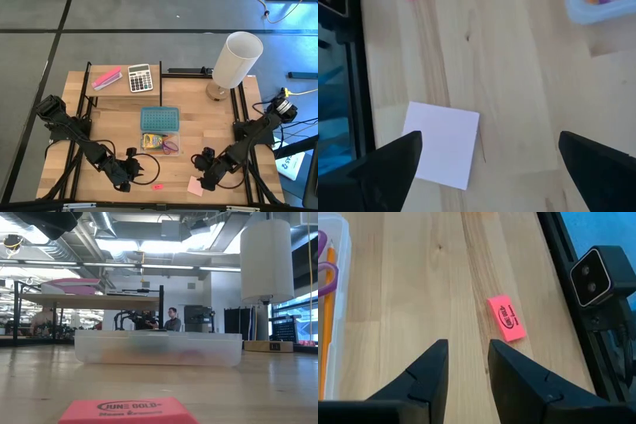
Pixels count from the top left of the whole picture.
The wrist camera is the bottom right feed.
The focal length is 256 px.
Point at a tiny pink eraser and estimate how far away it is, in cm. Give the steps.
Position in the image: (506, 318)
Endpoints: (497, 296), (516, 340)
Apparent size = √((516 - 497)² + (340 - 296)²) = 48 px
Physical size ≈ 4.8 cm
Depth = focal length · physical size / apparent size = 256 · 4.8 / 48 = 25.6 cm
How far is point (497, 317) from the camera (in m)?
0.24
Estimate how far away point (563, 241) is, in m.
0.29
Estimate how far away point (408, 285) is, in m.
0.26
